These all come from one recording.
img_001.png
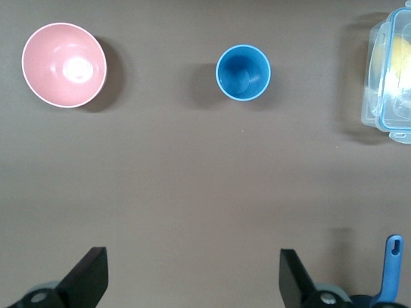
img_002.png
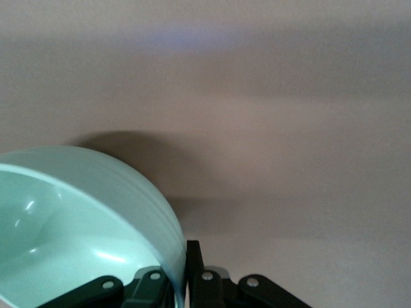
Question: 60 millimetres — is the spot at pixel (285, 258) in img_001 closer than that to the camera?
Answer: Nope.

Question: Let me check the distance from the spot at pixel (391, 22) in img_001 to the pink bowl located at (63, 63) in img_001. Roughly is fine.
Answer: Roughly 561 millimetres.

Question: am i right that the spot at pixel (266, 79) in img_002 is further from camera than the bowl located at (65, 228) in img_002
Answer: Nope.

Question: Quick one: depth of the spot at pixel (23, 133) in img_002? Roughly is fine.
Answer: The depth is 165 millimetres.

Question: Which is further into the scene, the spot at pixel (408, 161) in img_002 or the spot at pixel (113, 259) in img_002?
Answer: The spot at pixel (113, 259) in img_002 is deeper.

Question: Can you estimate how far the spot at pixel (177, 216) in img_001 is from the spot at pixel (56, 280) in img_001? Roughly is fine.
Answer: Best guess: 277 millimetres.

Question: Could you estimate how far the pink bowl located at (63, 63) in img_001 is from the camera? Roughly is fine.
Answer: I'd estimate 516 millimetres.

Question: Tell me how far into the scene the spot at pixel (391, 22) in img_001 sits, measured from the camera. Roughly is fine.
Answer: About 462 millimetres.

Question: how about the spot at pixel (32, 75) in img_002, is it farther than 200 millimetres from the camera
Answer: Nope.

